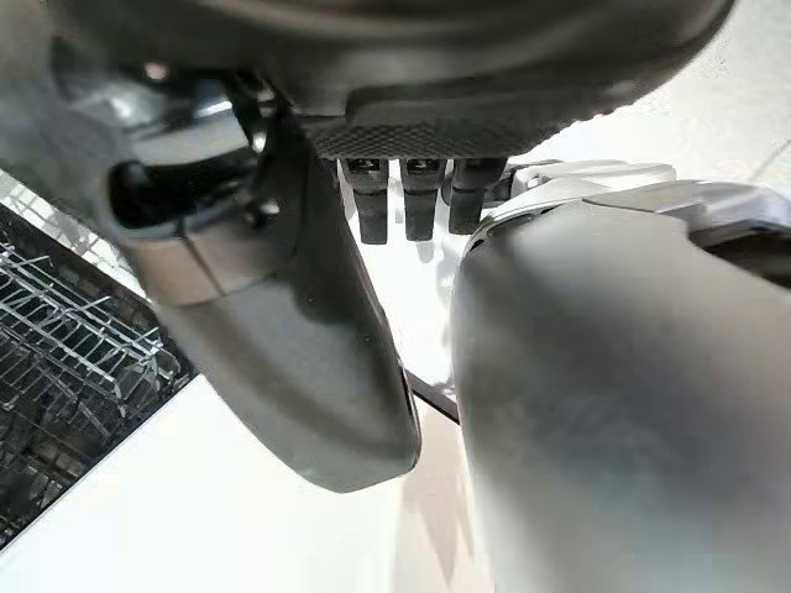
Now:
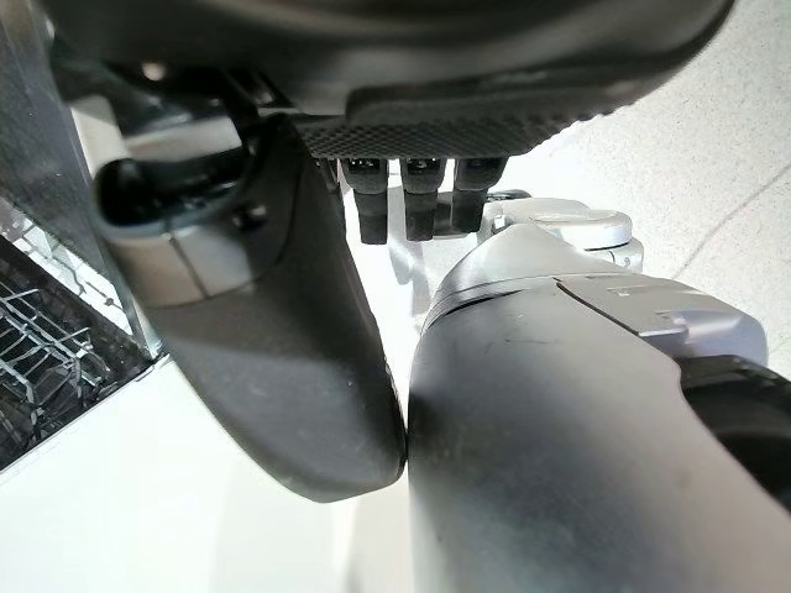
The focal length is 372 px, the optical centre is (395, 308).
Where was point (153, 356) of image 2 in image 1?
hidden
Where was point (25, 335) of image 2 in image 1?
[103, 339]
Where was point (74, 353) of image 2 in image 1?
[149, 351]
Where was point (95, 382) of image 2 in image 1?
[169, 376]
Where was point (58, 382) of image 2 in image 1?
[136, 379]
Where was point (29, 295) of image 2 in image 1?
[102, 303]
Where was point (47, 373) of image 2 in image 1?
[125, 372]
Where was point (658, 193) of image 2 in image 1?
[705, 147]
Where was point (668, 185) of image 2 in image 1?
[716, 138]
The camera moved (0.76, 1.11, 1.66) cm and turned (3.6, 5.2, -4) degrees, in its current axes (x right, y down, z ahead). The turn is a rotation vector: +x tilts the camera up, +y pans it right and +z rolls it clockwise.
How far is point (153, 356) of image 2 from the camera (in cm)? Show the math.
Same point in image 1: hidden, so can't triangulate
Depth by eye ≈ 52.3 cm
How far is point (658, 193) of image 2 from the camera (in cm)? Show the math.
Same point in image 1: (705, 147)
Lens distortion: small
Without the rotation = (705, 147) rotated by (-3.6, -5.2, 4) degrees = (654, 202)
Disparity in y = 202 - 193 = 9 px, too small to triangulate
Depth by eye ≈ 63.3 cm
